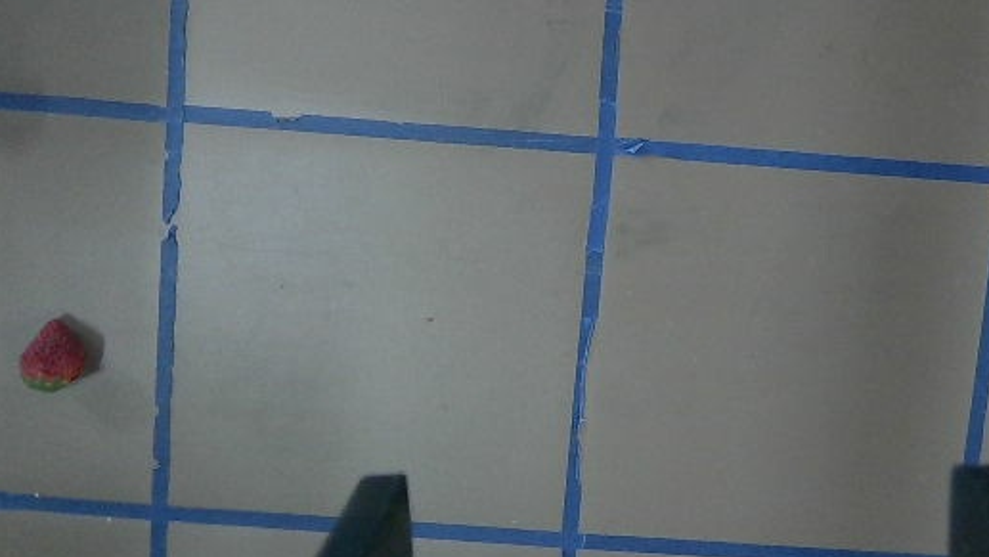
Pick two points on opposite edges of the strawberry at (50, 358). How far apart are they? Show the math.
Real size ≈ 3.1 cm
Opposite edges: (32, 341), (72, 380)
Size in pixels = √((72 − 32)² + (380 − 341)²) = 56 px
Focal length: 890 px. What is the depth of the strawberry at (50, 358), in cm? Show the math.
Depth = focal length × real size / size in pixels = 890 × 3.1 / 56 = 49.3 cm
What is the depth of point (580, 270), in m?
0.52
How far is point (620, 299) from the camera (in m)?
0.52
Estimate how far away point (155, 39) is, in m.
0.50
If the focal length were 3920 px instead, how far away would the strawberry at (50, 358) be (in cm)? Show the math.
Depth = focal length × real size / size in pixels = 3920 × 3.1 / 56 = 217.0 cm
